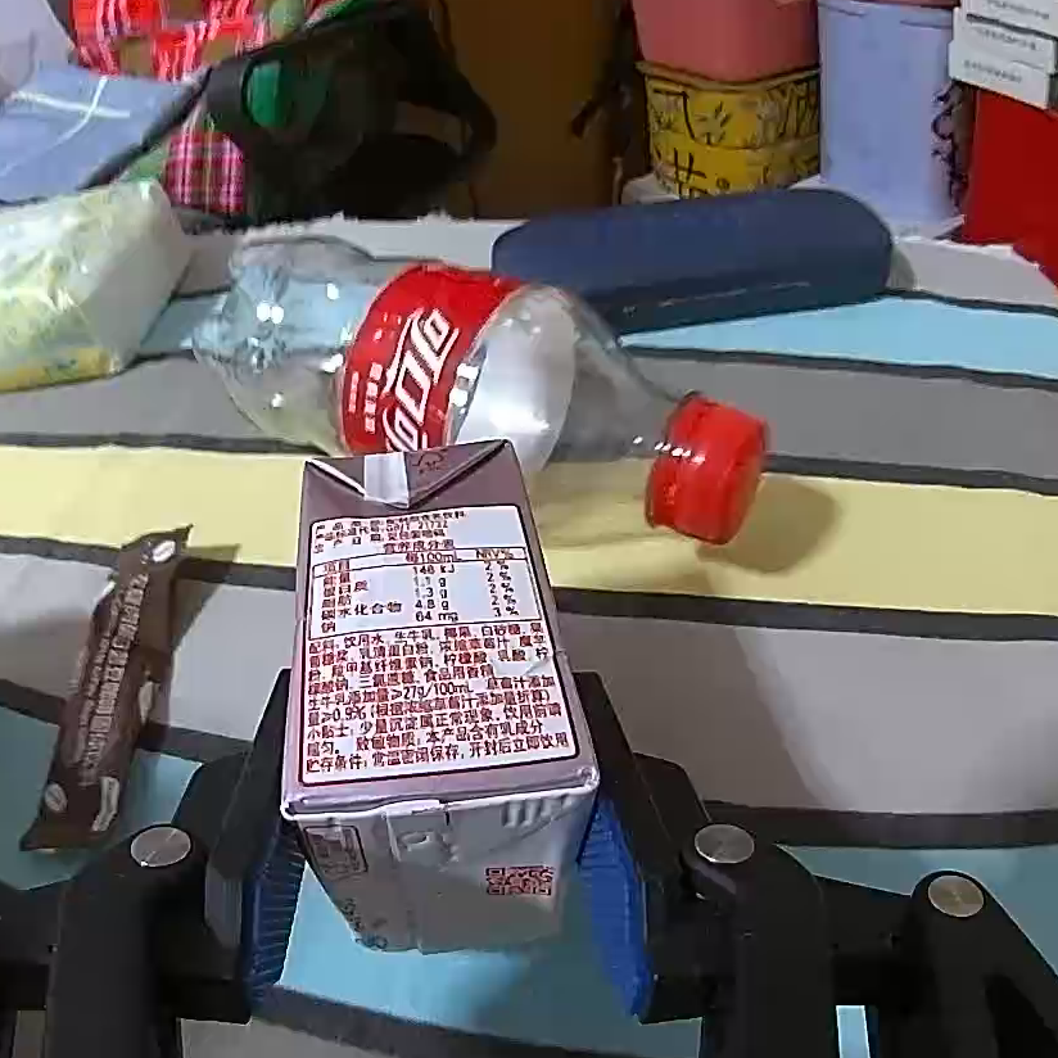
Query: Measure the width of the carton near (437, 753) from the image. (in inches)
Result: Best guess: 1.4 in.
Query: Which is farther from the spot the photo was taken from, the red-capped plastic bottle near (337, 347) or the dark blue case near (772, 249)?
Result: The more distant is the dark blue case.
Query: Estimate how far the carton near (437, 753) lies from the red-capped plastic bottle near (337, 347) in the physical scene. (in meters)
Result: Just about 0.116 m.
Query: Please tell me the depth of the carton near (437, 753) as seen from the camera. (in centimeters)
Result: It's roughly 8.8 cm from the lens.
